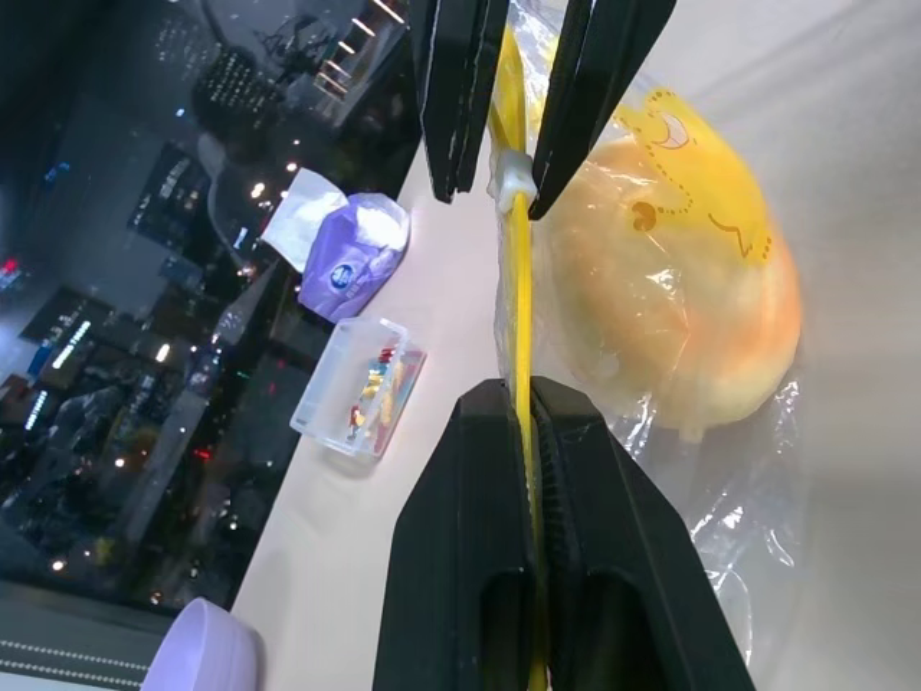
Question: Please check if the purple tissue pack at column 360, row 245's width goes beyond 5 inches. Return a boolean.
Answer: false

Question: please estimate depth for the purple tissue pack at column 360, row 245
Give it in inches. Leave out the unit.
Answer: 21.0

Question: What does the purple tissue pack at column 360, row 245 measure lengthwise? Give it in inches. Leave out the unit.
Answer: 5.2

